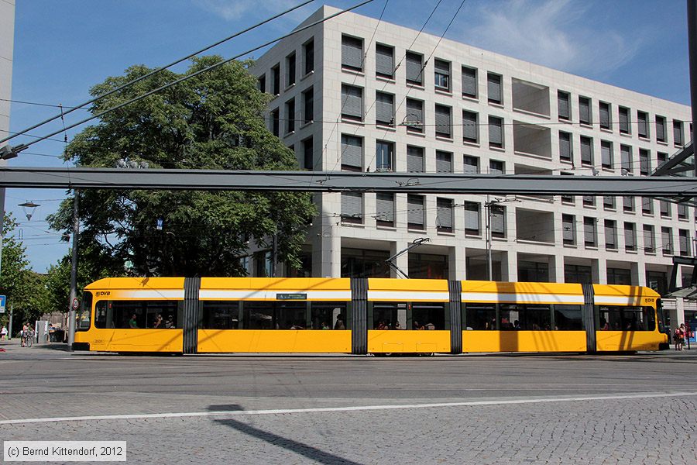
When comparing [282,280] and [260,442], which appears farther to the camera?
[282,280]

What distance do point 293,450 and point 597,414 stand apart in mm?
4883

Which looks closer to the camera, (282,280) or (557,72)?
(282,280)

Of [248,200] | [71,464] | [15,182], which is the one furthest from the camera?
[248,200]

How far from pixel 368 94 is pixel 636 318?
20.8m

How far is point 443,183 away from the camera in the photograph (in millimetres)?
24016

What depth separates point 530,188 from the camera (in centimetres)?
2430

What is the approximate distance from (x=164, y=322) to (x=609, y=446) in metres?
19.9

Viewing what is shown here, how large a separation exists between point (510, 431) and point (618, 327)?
21968 millimetres

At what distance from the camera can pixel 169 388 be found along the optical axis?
41.9ft

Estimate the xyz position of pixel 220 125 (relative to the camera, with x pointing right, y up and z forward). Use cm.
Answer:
(-619, 514, 3181)

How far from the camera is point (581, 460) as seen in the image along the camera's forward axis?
21.1 feet

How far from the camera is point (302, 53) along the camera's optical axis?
42.2 metres

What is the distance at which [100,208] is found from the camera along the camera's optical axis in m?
29.4

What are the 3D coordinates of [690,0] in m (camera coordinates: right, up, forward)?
(11.84, 8.03, 22.81)

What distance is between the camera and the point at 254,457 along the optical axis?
6.47 metres

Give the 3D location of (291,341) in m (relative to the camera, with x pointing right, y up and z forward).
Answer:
(-2.13, -4.07, 24.61)

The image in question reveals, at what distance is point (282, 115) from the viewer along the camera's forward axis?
44.3 m

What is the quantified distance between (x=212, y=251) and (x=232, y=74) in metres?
8.82

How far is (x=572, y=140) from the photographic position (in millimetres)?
49562

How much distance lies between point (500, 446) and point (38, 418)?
592 cm

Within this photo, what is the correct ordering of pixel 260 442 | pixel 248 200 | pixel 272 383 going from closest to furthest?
pixel 260 442 < pixel 272 383 < pixel 248 200
